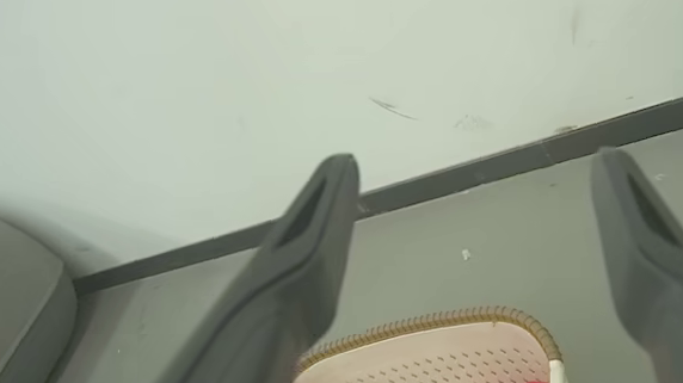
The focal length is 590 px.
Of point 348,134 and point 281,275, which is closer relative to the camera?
point 281,275

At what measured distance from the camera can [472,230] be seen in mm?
767

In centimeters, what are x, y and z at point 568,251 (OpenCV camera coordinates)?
(26.0, 7.0, 65.1)

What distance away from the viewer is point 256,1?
67.5cm

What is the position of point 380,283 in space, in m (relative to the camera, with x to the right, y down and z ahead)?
(0.056, 0.124, 0.813)

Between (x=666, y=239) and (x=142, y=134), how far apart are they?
893 mm

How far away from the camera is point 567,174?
0.725 m

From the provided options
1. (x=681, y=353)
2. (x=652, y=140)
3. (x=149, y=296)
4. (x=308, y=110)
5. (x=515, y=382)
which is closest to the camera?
(x=681, y=353)

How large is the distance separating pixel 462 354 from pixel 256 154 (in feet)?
1.525

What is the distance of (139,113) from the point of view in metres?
0.874

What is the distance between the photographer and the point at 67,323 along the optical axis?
117.2 centimetres

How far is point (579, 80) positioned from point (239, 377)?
651 millimetres

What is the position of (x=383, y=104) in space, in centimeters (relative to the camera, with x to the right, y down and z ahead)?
(5.5, -11.0, 74.3)

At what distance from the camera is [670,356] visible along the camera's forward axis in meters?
0.070

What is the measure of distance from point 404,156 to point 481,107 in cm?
14.2

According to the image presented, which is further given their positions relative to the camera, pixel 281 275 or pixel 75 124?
pixel 75 124

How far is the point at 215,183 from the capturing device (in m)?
0.955

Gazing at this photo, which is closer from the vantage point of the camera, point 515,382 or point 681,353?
point 681,353

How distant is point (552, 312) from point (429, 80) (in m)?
0.301

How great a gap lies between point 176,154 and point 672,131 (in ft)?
2.264

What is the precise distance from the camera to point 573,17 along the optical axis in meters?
0.581

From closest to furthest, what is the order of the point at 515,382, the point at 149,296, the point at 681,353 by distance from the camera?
the point at 681,353 < the point at 515,382 < the point at 149,296

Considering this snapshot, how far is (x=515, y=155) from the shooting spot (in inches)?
29.63
